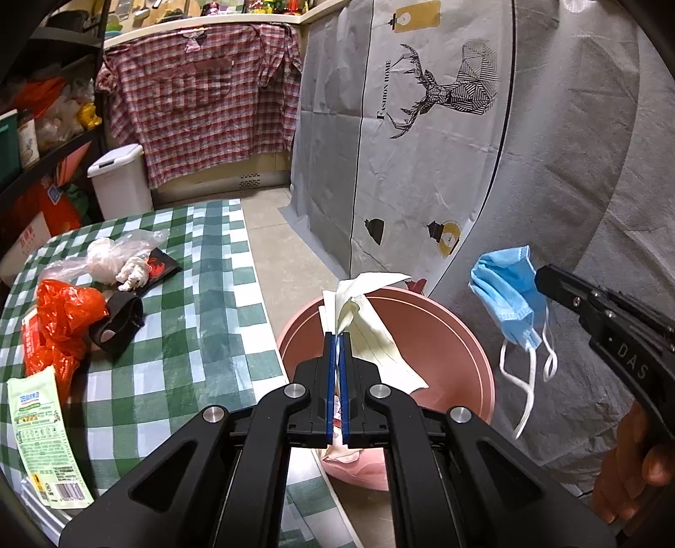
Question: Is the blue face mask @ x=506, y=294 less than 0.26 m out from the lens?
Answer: yes

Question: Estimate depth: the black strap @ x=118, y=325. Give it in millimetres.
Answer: 175

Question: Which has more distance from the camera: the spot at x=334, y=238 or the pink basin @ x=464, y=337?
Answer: spot at x=334, y=238

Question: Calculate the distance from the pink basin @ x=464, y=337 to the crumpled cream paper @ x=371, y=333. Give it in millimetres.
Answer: 220

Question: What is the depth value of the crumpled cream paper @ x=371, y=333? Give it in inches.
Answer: 5.6

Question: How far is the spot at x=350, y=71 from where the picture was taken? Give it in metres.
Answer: 0.467

